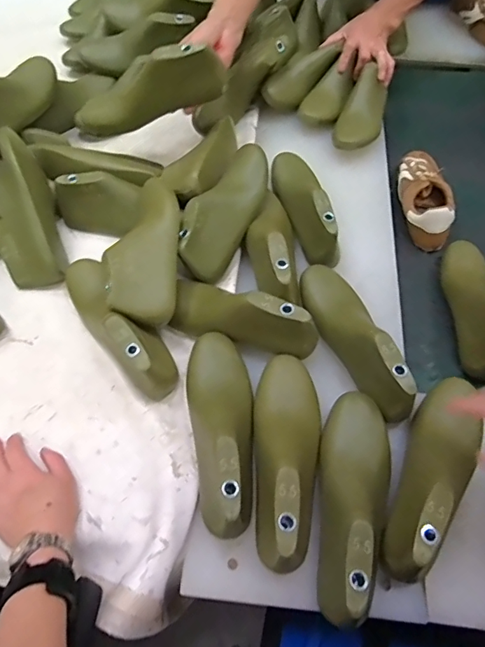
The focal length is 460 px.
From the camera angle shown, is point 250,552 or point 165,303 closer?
point 250,552

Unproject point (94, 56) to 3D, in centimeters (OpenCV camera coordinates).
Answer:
(-27.2, -49.0, 83.9)

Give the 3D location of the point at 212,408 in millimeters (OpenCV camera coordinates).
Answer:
(-33, 91, 493)

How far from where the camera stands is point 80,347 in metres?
0.596

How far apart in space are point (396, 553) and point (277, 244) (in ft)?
1.204

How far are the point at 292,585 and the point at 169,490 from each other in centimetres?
15.5

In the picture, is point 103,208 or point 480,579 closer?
point 480,579

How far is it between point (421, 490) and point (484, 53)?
3.335ft

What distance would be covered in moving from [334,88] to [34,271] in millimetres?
608

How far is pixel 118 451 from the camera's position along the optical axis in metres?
0.522

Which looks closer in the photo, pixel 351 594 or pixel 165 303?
pixel 351 594

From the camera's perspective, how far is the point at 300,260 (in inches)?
26.40

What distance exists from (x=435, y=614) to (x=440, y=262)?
490 mm

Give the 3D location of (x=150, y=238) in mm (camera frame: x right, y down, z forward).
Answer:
(-114, -105, 568)

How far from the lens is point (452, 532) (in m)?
0.483

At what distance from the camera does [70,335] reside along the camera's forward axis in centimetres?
60.4

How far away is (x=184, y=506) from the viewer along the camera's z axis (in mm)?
476

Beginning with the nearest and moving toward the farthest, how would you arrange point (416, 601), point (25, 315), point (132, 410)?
point (416, 601) → point (132, 410) → point (25, 315)

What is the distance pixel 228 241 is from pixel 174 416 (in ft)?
0.804

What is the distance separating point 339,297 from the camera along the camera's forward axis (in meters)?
0.578

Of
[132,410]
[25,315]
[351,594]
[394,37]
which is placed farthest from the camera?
[394,37]

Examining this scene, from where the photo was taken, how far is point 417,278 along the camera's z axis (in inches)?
27.41

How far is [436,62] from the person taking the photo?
3.354ft
